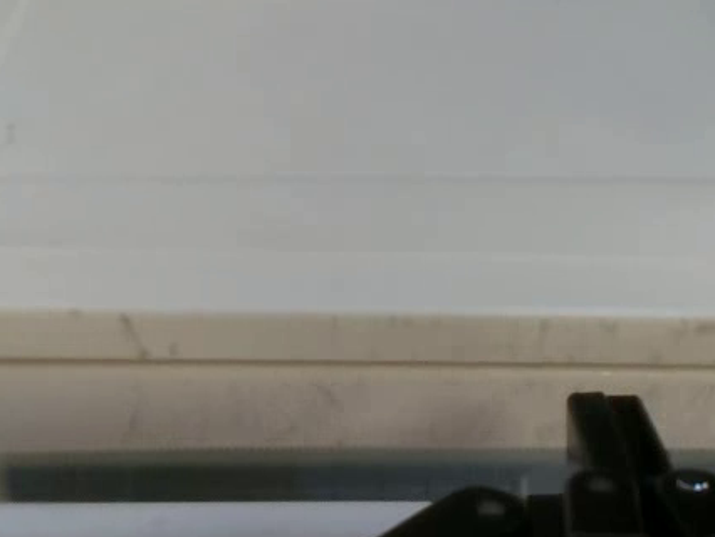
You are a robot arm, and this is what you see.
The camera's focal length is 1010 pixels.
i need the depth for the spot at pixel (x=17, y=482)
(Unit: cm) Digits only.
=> 28
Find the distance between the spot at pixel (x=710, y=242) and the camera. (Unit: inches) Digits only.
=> 10
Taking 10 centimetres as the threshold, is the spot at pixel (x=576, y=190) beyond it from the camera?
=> yes
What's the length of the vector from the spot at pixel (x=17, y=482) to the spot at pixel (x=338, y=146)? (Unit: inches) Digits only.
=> 5
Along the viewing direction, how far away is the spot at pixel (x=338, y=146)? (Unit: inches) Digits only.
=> 12
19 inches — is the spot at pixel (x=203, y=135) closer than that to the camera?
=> yes
